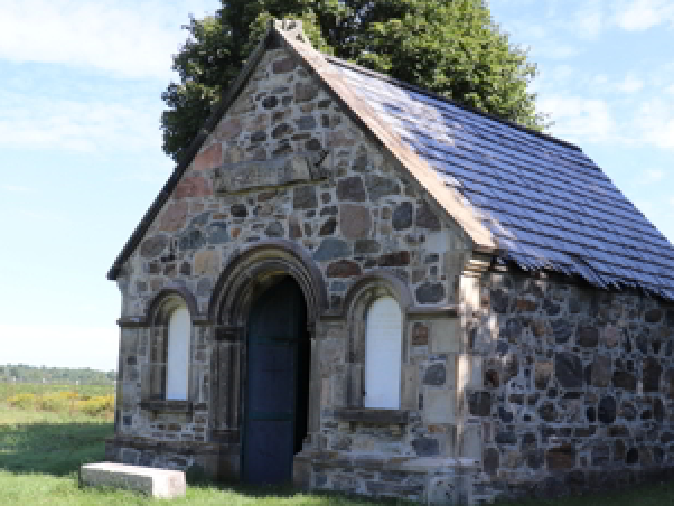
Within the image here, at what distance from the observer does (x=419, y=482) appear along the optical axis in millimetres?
11629

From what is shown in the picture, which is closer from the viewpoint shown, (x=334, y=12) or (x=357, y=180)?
(x=357, y=180)

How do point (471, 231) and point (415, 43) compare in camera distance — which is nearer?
point (471, 231)

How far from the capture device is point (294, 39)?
1409 cm

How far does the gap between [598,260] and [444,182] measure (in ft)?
9.26

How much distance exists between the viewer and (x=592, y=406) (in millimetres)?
13373

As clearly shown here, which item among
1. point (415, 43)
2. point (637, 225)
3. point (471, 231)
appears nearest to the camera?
point (471, 231)

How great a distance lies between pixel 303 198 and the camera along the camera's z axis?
44.4 feet

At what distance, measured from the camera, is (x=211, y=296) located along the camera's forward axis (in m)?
14.5

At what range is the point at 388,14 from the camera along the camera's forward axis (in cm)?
2517

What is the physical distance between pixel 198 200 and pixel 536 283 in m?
5.23

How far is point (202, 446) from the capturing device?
14.3 metres

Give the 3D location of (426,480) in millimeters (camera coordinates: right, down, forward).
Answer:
(1025, 2593, 11524)

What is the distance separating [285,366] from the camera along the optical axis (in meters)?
14.9

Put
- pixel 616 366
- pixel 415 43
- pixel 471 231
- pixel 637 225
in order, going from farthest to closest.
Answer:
pixel 415 43
pixel 637 225
pixel 616 366
pixel 471 231

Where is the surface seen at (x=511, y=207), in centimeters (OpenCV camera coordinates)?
(236, -62, 1358)

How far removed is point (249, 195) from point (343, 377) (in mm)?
3117

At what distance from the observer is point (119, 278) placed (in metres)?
16.1

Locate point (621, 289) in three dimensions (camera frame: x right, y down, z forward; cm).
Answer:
(392, 51, 1381)

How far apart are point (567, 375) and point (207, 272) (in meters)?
5.32

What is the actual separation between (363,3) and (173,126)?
5.60 m

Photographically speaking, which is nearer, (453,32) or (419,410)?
(419,410)

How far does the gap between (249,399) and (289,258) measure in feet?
7.47
